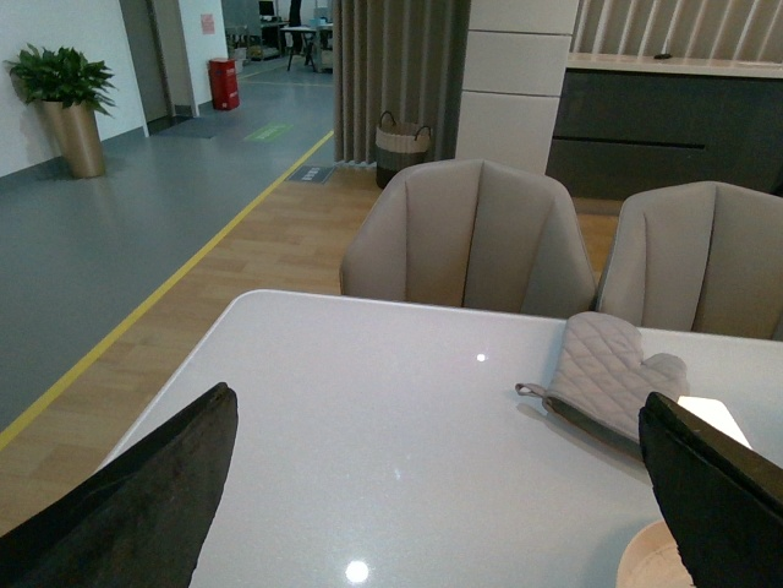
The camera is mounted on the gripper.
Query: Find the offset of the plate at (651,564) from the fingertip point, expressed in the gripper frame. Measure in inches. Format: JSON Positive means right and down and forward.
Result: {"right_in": 8.4, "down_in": 13.1, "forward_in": 6.6}
